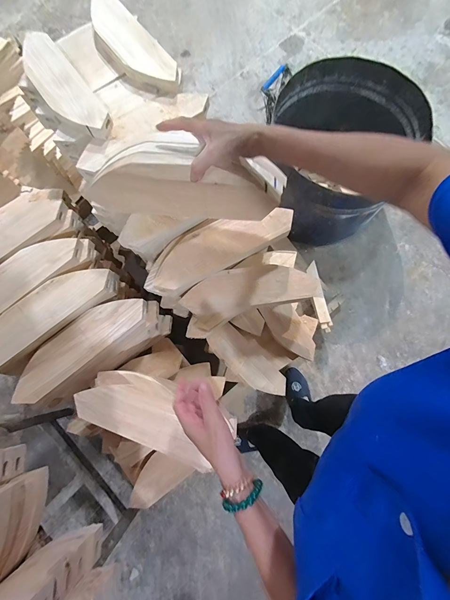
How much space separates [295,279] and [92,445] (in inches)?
39.94

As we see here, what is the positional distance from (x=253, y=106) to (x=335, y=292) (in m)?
1.052

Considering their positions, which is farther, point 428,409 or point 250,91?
point 250,91

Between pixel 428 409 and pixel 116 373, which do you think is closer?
pixel 428 409

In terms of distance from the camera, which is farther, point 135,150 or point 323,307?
point 323,307

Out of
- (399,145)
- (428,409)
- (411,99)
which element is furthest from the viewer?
(411,99)

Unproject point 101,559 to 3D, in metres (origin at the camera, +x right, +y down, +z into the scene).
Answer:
(-0.338, 0.712, 0.765)

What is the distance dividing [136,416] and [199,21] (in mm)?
2063

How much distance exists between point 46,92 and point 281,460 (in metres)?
1.137

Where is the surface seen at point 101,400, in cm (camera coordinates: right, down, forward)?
(-24.9, 20.4, 56.4)

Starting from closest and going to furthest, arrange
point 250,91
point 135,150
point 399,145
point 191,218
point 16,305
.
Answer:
point 399,145
point 135,150
point 191,218
point 16,305
point 250,91

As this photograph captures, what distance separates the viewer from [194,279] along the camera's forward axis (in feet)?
1.874

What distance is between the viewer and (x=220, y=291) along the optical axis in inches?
25.80

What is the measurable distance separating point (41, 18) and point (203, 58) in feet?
3.344

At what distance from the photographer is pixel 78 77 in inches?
24.13

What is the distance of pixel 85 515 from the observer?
1.070 metres

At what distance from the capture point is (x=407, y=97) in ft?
3.333

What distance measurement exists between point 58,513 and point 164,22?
2442mm

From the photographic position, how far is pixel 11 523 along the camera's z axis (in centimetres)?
42.6

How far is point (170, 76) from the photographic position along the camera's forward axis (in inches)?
24.06

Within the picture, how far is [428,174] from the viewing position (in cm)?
29.1

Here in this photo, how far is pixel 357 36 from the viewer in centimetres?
147.6

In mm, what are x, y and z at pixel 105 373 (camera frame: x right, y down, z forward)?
(-261, 160, 608)
